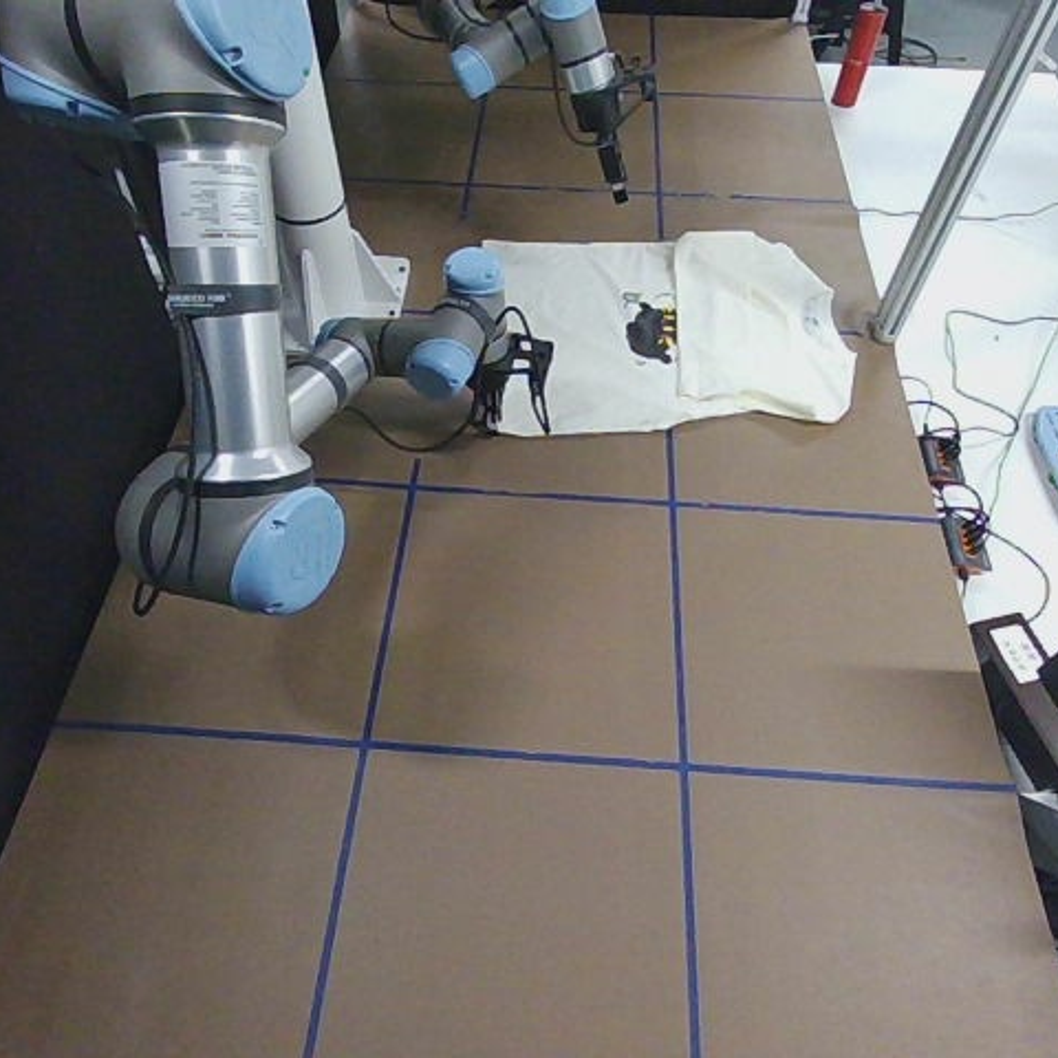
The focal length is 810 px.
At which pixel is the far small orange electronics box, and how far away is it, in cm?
(940, 452), 138.2 cm
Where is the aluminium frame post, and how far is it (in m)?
(1023, 38), 1.023 m
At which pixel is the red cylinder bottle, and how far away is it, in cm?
(869, 31), 195.7 cm
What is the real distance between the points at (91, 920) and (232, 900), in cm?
15.7
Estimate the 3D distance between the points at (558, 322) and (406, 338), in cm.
51.7
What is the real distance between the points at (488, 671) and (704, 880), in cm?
36.1
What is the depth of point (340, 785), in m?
0.992
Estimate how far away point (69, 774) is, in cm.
99.8
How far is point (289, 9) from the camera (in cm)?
61.8
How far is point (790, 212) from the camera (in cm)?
164.7
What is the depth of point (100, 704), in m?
1.050
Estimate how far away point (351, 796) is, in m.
0.984
